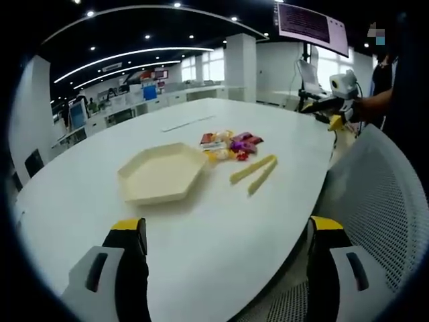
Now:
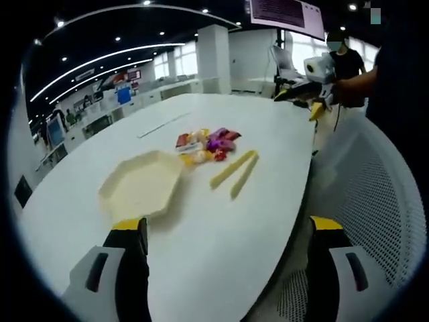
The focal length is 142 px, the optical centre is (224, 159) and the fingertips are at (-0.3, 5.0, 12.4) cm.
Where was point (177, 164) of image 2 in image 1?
[200, 157]
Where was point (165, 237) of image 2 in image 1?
[180, 221]
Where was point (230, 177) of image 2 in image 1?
[249, 176]
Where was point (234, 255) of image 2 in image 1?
[244, 249]
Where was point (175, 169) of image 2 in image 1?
[197, 162]
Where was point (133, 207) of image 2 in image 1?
[152, 189]
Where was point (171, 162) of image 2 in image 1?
[194, 155]
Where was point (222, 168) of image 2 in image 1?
[243, 167]
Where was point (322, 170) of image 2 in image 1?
[336, 182]
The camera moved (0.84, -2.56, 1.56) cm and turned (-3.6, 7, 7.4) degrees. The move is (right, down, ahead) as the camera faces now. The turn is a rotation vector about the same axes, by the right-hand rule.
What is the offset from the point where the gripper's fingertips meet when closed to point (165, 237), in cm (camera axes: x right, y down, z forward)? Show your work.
Match in image 1: (180, 221)
Lens distortion: too large to triangulate
Depth by eye ≈ 18.7 cm
Right of the camera ≈ -9.4 cm
Down from the camera ≈ 12.4 cm
From the fingertips = (right, down, depth) − fingertips = (-9.4, 12.4, 18.7) − (-0.3, 5.0, 12.4) = (-9.1, 7.4, 6.3) cm
Is that point where the fingertips would close? no
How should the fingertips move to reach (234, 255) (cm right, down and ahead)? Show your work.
Match in image 1: (244, 249)
Lens distortion: too large to triangulate
Depth by eye ≈ 16.3 cm
Right of the camera ≈ 1.4 cm
Down from the camera ≈ 13.2 cm
From the fingertips = (right, down, depth) − fingertips = (1.4, 13.2, 16.3) − (-0.3, 5.0, 12.4) = (1.7, 8.2, 3.9) cm
Is that point where the fingertips would close? no
